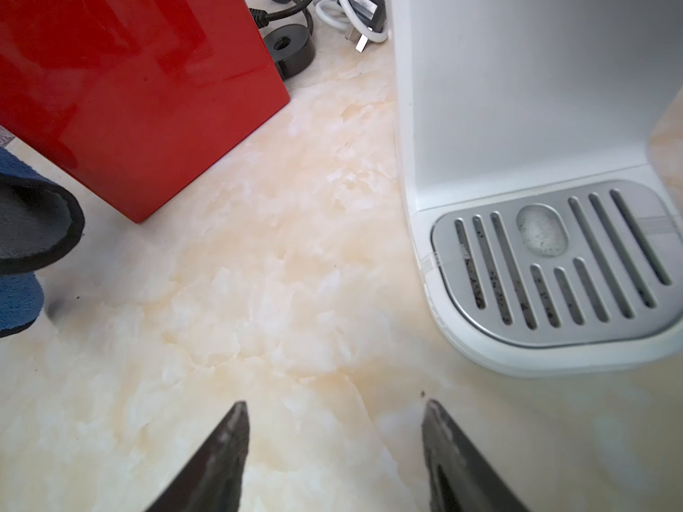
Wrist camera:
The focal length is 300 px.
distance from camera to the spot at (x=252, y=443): 0.17 meters
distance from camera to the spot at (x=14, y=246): 0.16 meters
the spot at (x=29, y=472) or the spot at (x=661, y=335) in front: the spot at (x=661, y=335)
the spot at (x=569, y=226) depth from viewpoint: 0.15 meters
